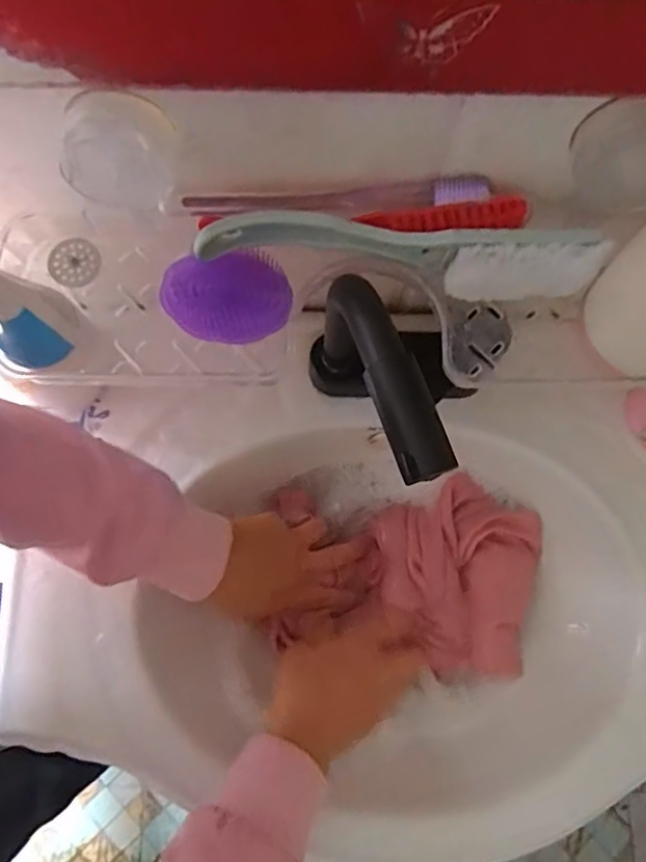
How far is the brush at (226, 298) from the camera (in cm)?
35.7
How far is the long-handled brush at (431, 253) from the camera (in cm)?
35.5
